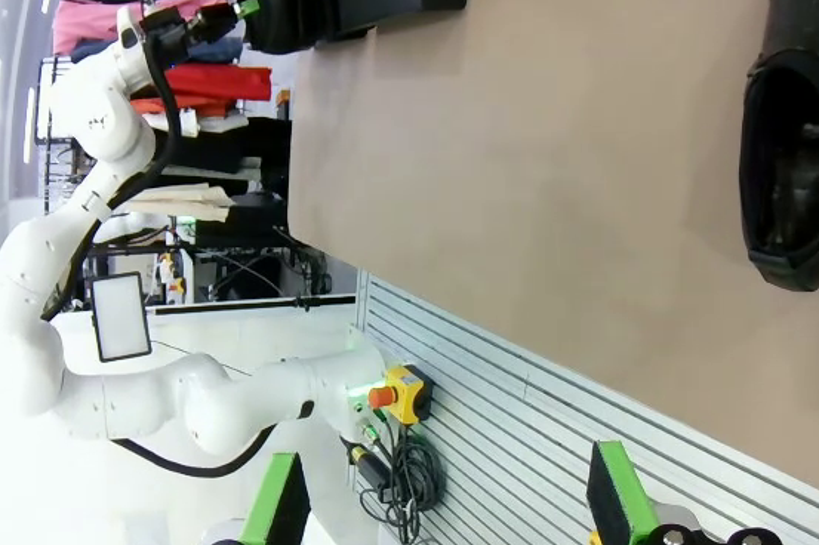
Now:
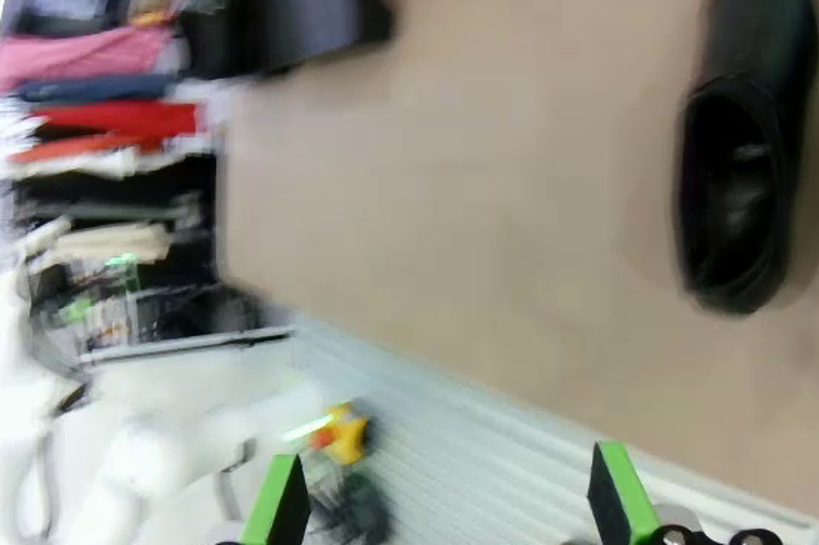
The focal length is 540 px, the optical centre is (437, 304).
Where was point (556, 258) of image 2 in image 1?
[623, 227]
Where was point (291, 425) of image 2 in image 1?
[351, 384]
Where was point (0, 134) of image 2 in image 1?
[61, 91]
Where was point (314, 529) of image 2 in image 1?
[371, 488]
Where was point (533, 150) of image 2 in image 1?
[603, 118]
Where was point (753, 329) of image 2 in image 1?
[814, 309]
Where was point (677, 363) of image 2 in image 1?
[739, 338]
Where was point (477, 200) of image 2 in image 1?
[546, 166]
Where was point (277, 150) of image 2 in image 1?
[346, 112]
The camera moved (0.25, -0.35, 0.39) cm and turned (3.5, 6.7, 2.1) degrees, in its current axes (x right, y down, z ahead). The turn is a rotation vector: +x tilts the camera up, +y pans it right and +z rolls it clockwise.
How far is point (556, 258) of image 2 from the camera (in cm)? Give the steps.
In image 1: (623, 227)
Lens distortion: too large to triangulate
Depth ~ 44.9 cm
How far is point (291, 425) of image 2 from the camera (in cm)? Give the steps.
In image 1: (351, 384)
Lens distortion: small
Corrected for the turn = (351, 384) rotated by (-3.5, -6.7, -2.1) degrees = (287, 425)
Disparity in x = 287 - 291 = -4 px, too small to triangulate
Depth ~ 95.4 cm
